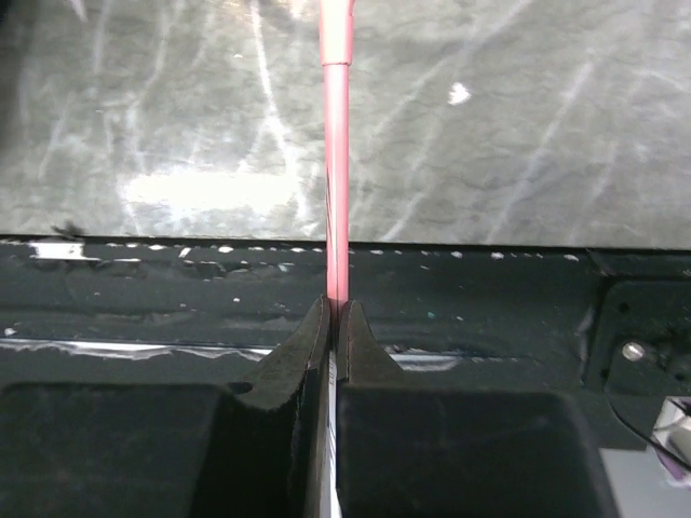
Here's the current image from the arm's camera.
The picture puts the spot at [148, 496] at a depth of 3 cm.
The spot at [21, 264] appears at a camera distance of 24 cm.
The range from the camera to the spot at [296, 109] is 20 cm.
Of the spot at [207, 343] and the spot at [617, 216], the one in front from the camera's view is the spot at [617, 216].
Looking at the spot at [525, 243] and the spot at [555, 51], what sits nearer the lens is the spot at [555, 51].
